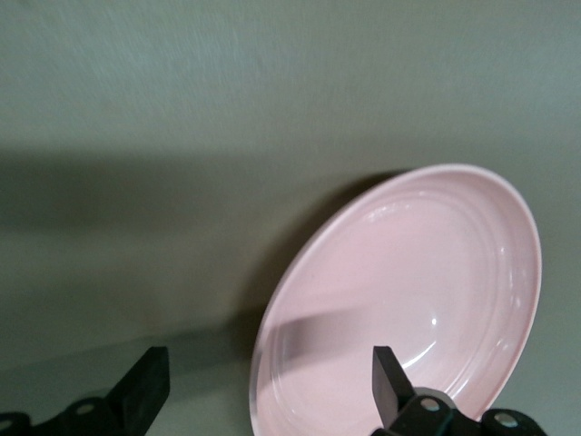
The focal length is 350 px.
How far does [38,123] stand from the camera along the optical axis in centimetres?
11.8

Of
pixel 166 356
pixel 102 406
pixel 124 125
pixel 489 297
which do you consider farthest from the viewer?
pixel 489 297

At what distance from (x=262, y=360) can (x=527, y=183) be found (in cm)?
21.1

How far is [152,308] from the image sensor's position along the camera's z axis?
5.91 inches

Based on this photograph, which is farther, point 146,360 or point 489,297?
point 489,297

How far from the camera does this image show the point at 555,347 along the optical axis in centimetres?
30.8

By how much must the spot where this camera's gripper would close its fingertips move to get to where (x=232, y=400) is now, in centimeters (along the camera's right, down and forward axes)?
(-2.1, 2.9, 1.5)

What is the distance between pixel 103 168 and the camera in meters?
0.129

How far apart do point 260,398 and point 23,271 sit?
0.351 ft

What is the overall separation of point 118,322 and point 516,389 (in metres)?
0.321

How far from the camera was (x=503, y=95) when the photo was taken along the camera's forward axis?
0.205 m

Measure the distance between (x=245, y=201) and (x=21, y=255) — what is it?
0.085m

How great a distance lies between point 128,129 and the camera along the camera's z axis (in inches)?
5.09

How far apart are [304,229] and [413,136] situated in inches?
3.03

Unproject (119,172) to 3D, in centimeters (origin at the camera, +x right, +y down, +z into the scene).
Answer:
(-6.5, -1.9, 13.2)

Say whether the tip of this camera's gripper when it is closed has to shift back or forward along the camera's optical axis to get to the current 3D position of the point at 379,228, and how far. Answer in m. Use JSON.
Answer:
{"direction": "forward", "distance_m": 0.023}

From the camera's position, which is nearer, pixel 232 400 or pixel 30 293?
pixel 30 293

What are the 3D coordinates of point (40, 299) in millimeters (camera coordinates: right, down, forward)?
(-95, 29, 131)

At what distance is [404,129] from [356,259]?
0.236ft

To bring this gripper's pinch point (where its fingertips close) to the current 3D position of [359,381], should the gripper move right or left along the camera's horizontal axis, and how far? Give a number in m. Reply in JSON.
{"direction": "right", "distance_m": 0.051}

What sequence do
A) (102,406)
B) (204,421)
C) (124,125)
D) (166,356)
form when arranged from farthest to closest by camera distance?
(204,421) → (166,356) → (124,125) → (102,406)

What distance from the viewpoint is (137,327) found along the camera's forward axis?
0.490ft

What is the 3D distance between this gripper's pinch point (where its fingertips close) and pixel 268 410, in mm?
28

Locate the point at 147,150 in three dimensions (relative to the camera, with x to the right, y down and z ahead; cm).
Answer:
(-5.6, -2.7, 13.4)

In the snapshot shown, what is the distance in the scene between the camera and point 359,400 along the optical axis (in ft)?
0.707

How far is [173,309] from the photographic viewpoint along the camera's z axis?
0.505 ft

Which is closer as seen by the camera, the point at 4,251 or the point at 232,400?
the point at 4,251
